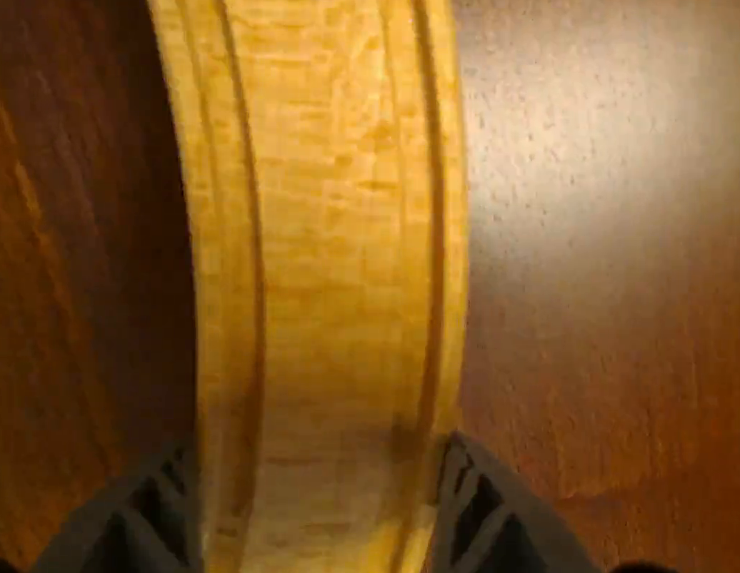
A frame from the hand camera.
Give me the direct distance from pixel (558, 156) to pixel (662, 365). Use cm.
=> roughly 5.2 centimeters
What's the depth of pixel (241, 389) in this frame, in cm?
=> I'd say 11.2 centimeters.
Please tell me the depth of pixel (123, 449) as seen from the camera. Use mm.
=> Its depth is about 136 millimeters.
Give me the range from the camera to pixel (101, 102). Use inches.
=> Looks like 4.6 inches.
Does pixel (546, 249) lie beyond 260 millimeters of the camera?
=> No.
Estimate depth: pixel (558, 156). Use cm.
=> 13.2 centimeters from the camera.
